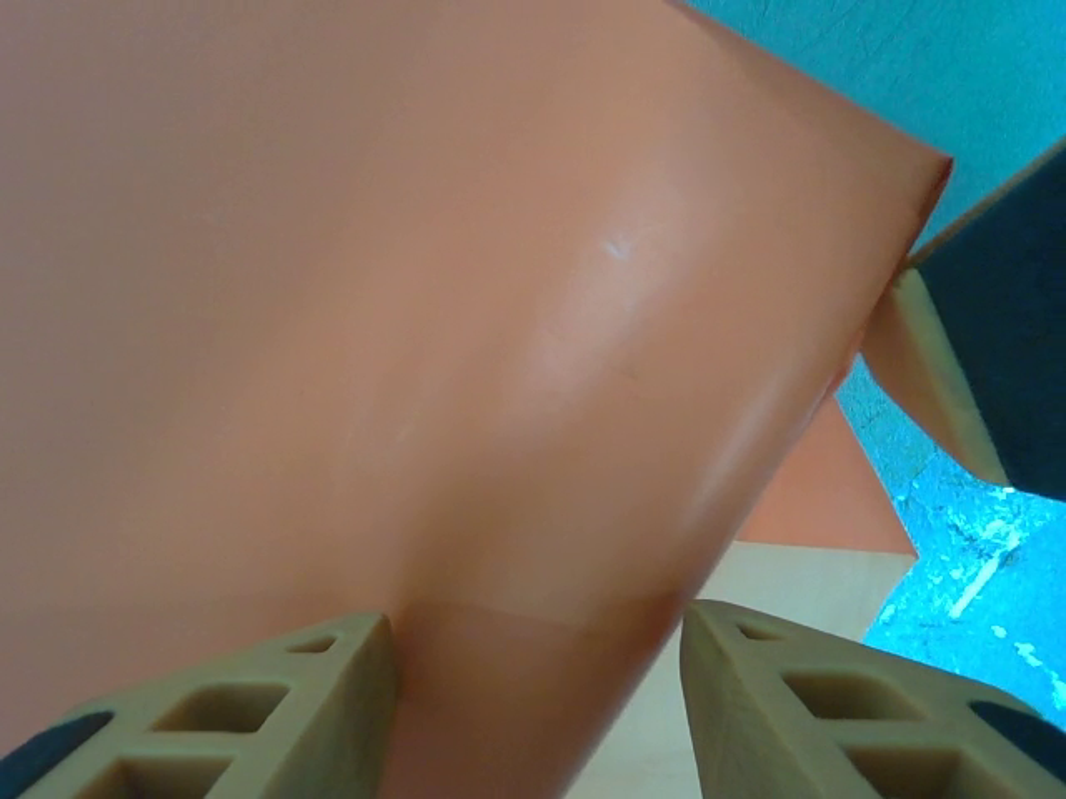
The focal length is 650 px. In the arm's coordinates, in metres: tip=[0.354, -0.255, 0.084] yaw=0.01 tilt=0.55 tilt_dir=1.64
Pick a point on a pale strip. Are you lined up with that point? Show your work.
Pale strip: at (806, 585)
Where the gripper would land: (531, 632)
Gap right in the picture ≈ 0.064 m
Gap up in the picture ≈ -0.006 m (as if seen from straight overhead; perspective puts the point's pixel above the landing spot)
Picture right, in the arm's axes = (cos(yaw), sin(yaw)) = (cos(0.01), sin(0.01)) = (1.000, 0.010)
Picture up, in the arm's axes = (-sin(yaw), cos(yaw)) = (-0.010, 1.000)
Move = gap right · picture right + gap up · picture up = 0.064 · (1.000, 0.010) + (-0.006) · (-0.010, 1.000) = (0.064, -0.005) m
New position = tip + move = (0.354, -0.255) + (0.064, -0.005) = (0.418, -0.260) m
Distance to move = √(0.064² + (-0.005)²) = 0.064 m
Lined up (within 0.02 m)? 0.064 ≥ 0.02, so no
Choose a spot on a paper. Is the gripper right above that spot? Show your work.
Paper: at (417, 300)
Where the gripper would land: (531, 632)
Gap right in the picture ≈ -0.016 m
Gap up in the picture ≈ 0.046 m
Picture right, in the arm's axes = (cos(yaw), sin(yaw)) = (cos(0.01), sin(0.01)) = (1.000, 0.010)
Picture up, in the arm's axes = (-sin(yaw), cos(yaw)) = (-0.010, 1.000)
Move = gap right · picture right + gap up · picture up = -0.016 · (1.000, 0.010) + 0.046 · (-0.010, 1.000) = (-0.016, 0.046) m
New position = tip + move = (0.354, -0.255) + (-0.016, 0.046) = (0.338, -0.209) m
Distance to move = √((-0.016)² + 0.046²) = 0.049 m
Lined up (within 0.02 m)? 0.049 ≥ 0.02, so no
